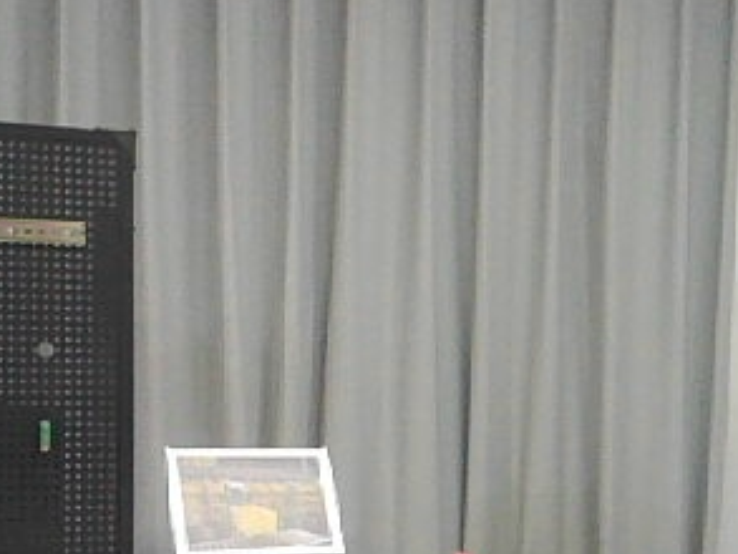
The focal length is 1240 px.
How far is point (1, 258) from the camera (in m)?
1.792
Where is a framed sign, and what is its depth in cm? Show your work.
Position in the image: (248, 502)
Edge pixels: (169, 505), (335, 498)
Apparent span = sqrt((335 - 169)^2 + (505 - 498)^2) = 166 px
Physical span ≈ 28.8 cm
Depth = focal length * physical span / apparent span = 1240 * 28.8 / 166 = 215.1 cm
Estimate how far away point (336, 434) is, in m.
2.693
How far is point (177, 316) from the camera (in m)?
2.515
